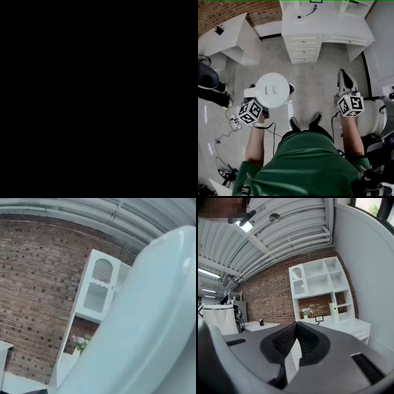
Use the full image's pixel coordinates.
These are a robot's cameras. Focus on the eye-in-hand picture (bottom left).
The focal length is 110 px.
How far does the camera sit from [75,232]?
5.307 ft

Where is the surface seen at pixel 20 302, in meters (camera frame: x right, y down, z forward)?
(-0.889, 0.029, 1.131)

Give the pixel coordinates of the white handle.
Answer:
(142, 336)

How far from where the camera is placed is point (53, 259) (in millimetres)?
1403

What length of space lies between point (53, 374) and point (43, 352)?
0.300m

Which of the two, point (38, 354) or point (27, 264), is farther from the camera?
point (27, 264)

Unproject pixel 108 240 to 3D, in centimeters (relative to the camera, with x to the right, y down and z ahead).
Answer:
(17.9, -82.6, 175.6)

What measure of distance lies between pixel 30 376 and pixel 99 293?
124.8 centimetres

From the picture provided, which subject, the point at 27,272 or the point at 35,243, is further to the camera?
the point at 35,243

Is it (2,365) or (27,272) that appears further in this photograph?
(27,272)

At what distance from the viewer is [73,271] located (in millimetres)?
1441

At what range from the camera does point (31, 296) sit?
119.3 centimetres

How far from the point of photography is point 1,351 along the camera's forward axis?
0.698 metres

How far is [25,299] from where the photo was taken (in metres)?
1.161

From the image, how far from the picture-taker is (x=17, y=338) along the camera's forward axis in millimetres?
1006

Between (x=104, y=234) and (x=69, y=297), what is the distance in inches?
44.64

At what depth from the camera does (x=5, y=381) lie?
756 millimetres

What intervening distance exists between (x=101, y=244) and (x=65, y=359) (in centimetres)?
160.1
